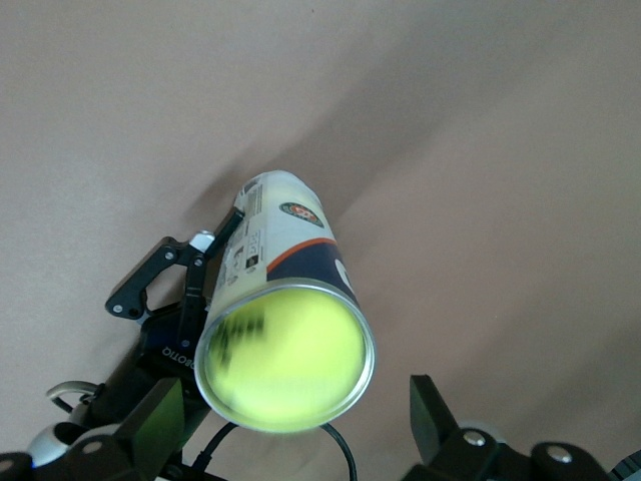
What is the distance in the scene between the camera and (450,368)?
44.9 cm

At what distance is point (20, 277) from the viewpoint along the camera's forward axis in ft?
1.094

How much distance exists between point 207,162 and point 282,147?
0.063m

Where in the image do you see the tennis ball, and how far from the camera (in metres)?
(288,357), 0.178 metres

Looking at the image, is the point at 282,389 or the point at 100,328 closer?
the point at 282,389

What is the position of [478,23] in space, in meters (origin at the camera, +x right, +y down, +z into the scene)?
(0.124, -0.175, 0.307)

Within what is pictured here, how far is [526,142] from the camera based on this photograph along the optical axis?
13.91 inches

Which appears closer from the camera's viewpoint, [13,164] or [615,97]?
[13,164]

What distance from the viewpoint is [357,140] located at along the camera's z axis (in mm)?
331

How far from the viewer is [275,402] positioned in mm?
179

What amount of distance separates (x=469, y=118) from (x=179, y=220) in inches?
10.52

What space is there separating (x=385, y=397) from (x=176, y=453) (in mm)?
273

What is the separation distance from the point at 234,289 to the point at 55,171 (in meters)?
0.237

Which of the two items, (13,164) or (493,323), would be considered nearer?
(13,164)

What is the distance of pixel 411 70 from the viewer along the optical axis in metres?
0.314

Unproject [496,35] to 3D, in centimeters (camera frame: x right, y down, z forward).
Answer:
(14.1, -16.8, 31.2)

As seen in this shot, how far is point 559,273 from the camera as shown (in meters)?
0.414

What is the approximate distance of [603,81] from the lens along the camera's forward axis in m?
0.340
